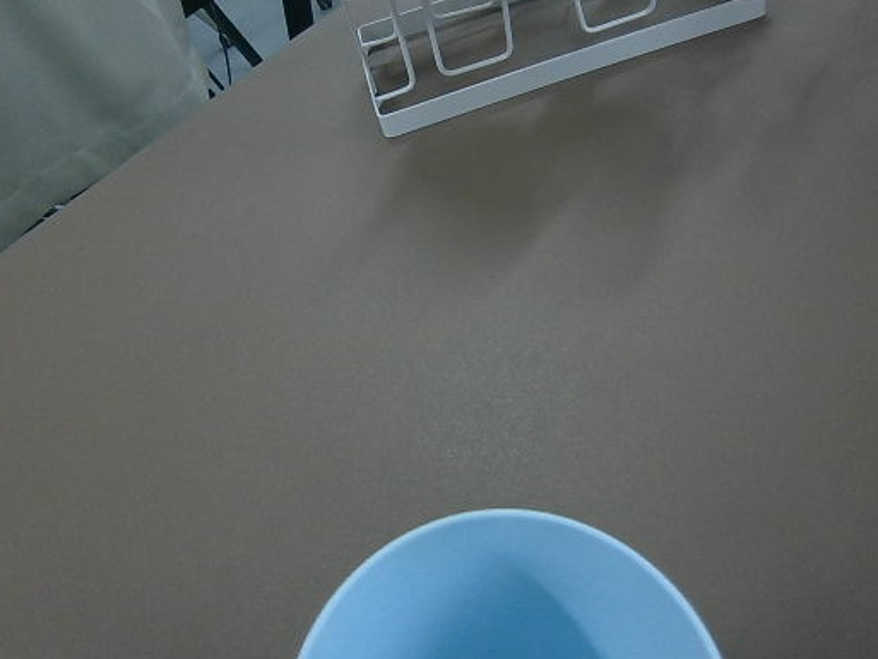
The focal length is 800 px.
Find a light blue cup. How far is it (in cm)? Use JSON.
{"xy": [493, 613], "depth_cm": 16.9}
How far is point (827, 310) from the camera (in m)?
0.28
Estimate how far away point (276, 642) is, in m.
0.25
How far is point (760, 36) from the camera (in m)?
0.43
